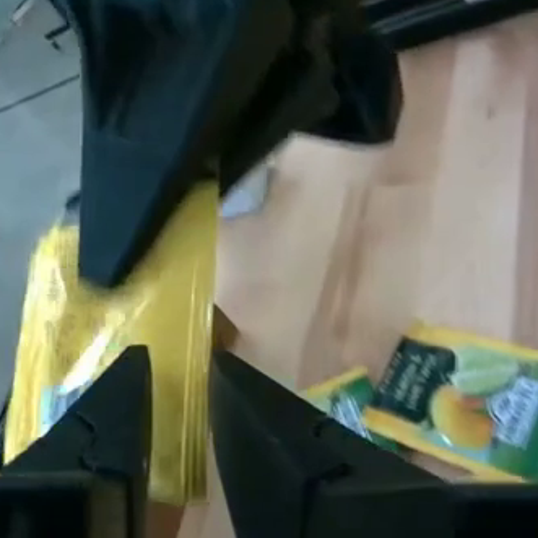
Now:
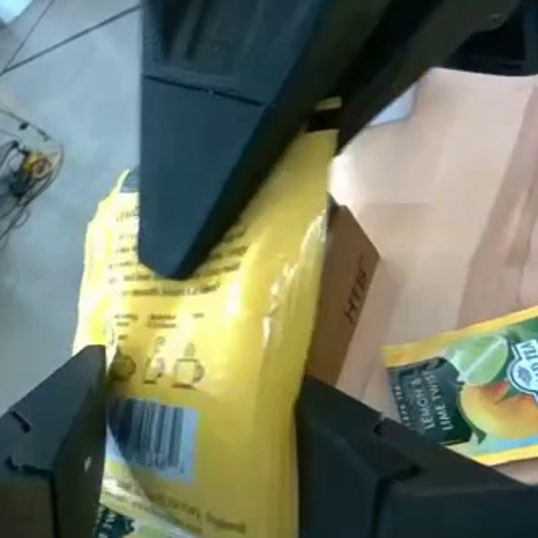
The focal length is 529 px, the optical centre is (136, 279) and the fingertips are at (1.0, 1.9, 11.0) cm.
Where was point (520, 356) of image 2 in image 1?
[340, 414]
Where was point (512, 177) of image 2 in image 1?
[336, 260]
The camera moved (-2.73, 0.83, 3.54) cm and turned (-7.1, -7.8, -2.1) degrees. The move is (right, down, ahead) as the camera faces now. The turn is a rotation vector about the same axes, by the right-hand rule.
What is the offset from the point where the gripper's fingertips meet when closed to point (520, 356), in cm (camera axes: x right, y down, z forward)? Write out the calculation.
Same point in image 1: (340, 414)
Lens distortion: small
With the camera's turn undone = (340, 414) rotated by (7.1, 7.8, 2.1) degrees = (417, 361)
Parallax in x = 417 − 520 = -103 px
Pixels from centre = 417 − 136 = 281 px
Depth = (focal length × move right − pixels from centre × move ahead) ÷ parallax = (529 × (-2.73) − 281 × 3.54) ÷ (-103) = (-1444.17 − 994.74) ÷ (-103) = -2438.91 ÷ (-103) = 23.7 cm
Right of the camera ≈ 17.5 cm
Down from the camera ≈ 3.5 cm
From the fingertips = (right, down, depth) − fingertips = (17.5, 3.5, 23.7) − (1.0, 1.9, 11.0) = (16.5, 1.6, 12.7) cm
Is that point where the fingertips would close? no
